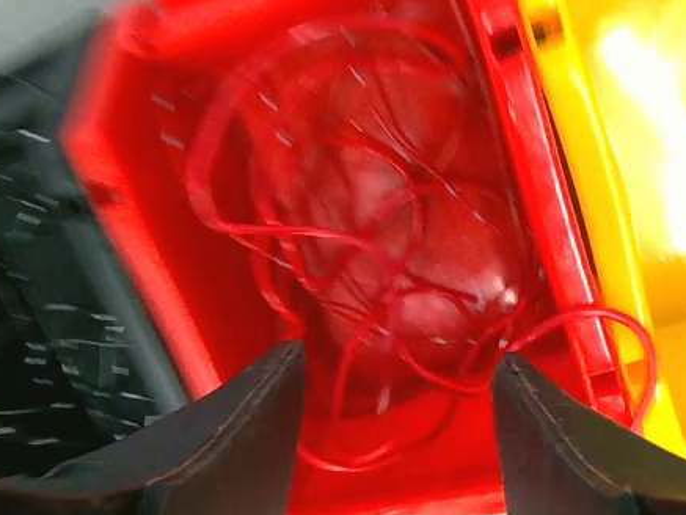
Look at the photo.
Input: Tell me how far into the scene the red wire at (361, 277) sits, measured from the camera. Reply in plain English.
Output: Maybe 9.3 inches.
